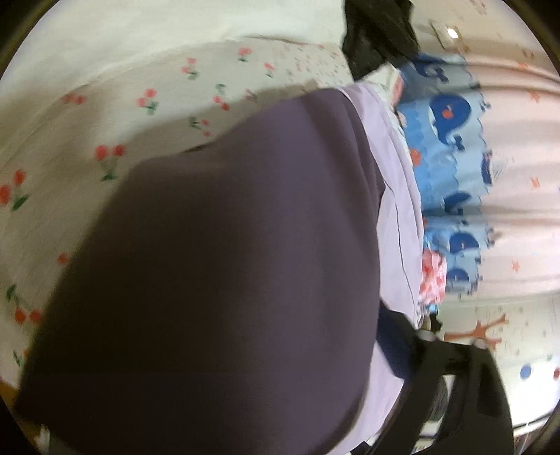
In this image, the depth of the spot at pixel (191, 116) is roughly 90 millimeters.
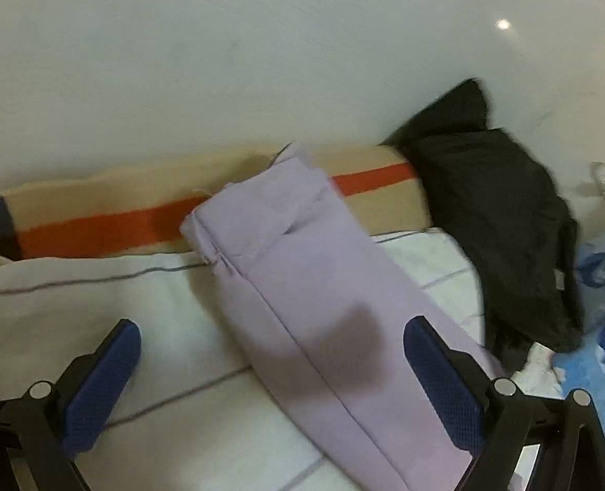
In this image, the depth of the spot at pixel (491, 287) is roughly 342 millimeters.
